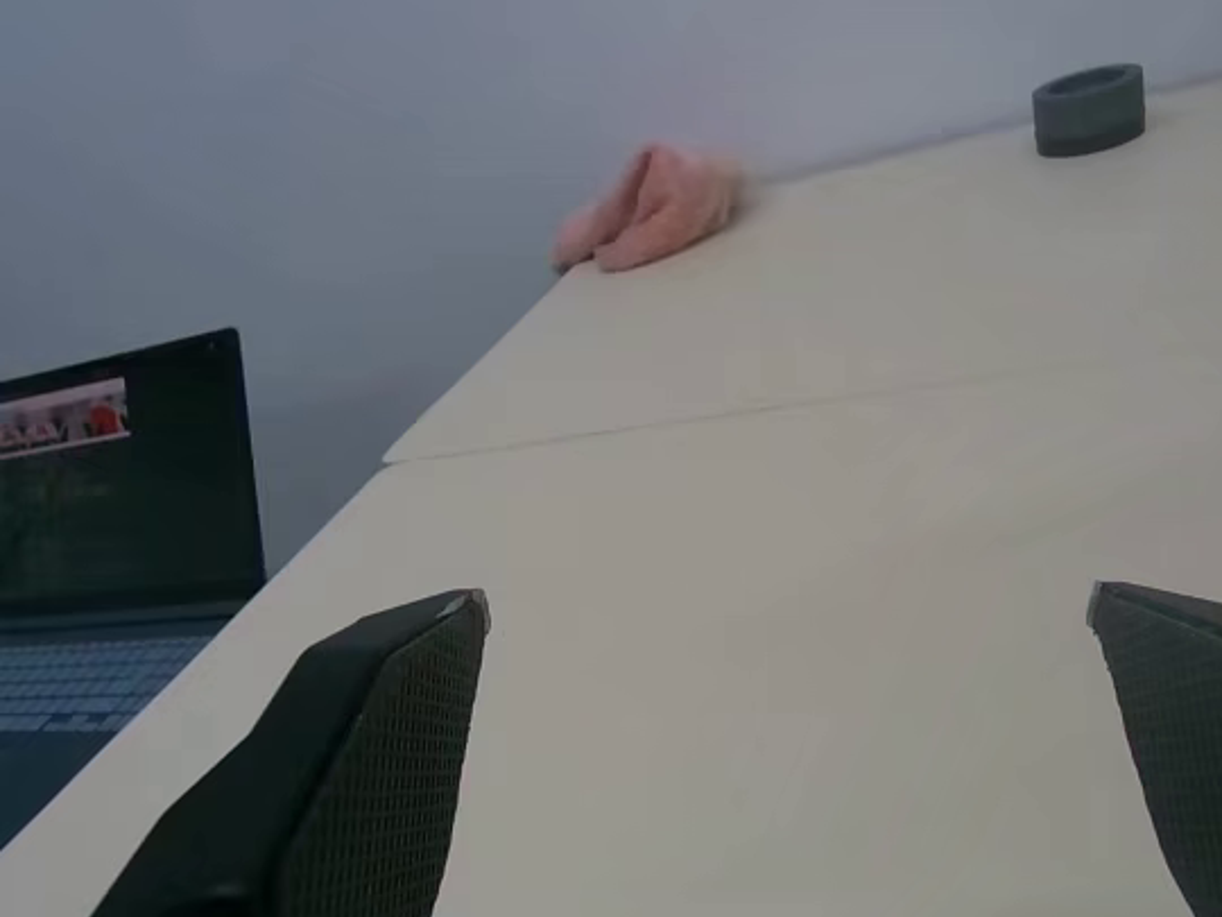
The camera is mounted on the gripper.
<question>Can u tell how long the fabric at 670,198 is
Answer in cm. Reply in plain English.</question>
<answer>Along its longest axis, the fabric at 670,198 measures 15.7 cm.</answer>
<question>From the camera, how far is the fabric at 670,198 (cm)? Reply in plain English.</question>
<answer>Along the camera's viewing axis, the fabric at 670,198 is 62.7 cm out.</answer>
